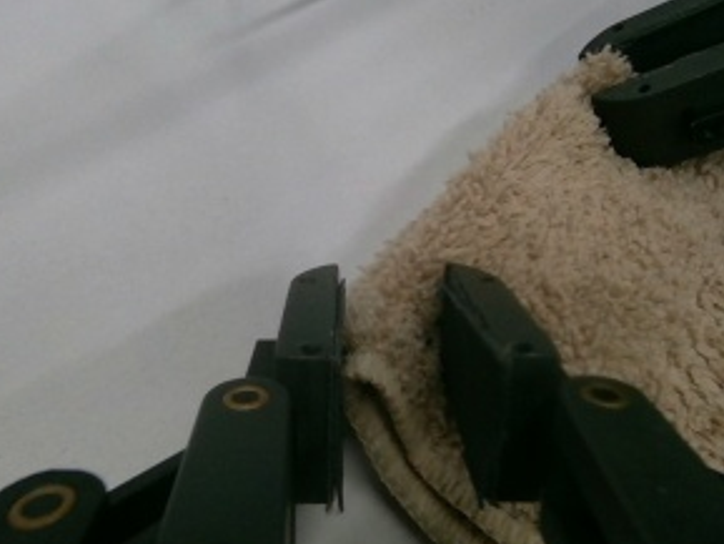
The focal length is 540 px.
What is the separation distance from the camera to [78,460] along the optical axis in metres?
0.089

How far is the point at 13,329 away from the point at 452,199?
86 mm

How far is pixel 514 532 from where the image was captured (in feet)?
0.268

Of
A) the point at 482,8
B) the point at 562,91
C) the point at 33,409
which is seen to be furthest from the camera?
the point at 482,8

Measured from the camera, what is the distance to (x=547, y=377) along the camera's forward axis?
6.8 centimetres

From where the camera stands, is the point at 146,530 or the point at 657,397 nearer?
the point at 146,530

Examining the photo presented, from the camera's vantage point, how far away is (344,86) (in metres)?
0.140

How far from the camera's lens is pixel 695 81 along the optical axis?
12.8cm

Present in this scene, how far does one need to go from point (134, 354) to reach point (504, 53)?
0.130 meters

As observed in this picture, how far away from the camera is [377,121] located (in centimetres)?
13.7

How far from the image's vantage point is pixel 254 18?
0.143 m

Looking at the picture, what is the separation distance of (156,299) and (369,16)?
10.1 centimetres

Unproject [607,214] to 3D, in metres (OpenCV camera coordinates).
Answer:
(0.051, -0.012, 0.115)

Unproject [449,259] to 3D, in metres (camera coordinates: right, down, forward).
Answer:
(0.016, -0.002, 0.100)

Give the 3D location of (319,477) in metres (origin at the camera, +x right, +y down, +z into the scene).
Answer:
(-0.006, 0.027, 0.070)

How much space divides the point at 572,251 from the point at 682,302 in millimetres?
24

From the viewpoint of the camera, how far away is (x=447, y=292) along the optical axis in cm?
9.1

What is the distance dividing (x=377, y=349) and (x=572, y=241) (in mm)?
47

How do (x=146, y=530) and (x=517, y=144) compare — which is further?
(x=517, y=144)

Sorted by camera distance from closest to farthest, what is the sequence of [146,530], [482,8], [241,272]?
1. [146,530]
2. [241,272]
3. [482,8]

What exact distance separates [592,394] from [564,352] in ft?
0.120

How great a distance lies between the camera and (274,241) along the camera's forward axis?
11.6 cm

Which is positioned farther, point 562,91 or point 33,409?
point 562,91
